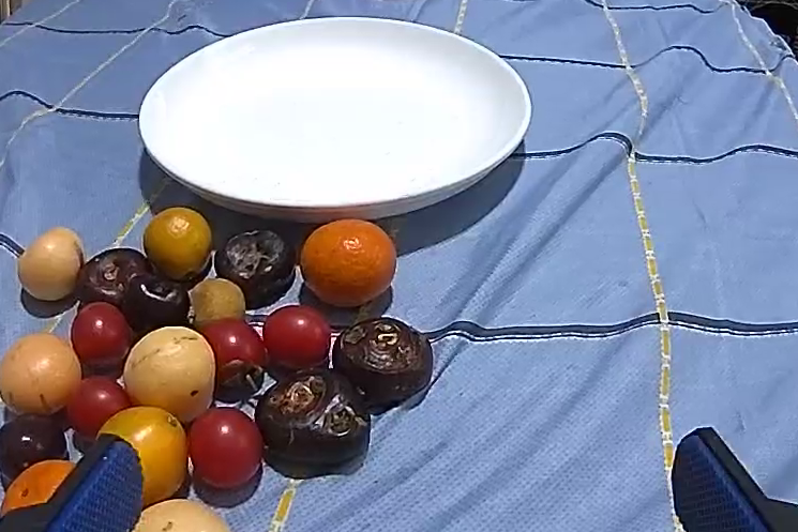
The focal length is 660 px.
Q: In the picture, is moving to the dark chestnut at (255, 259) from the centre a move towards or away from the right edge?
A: away from
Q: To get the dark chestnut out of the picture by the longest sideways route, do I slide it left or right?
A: right
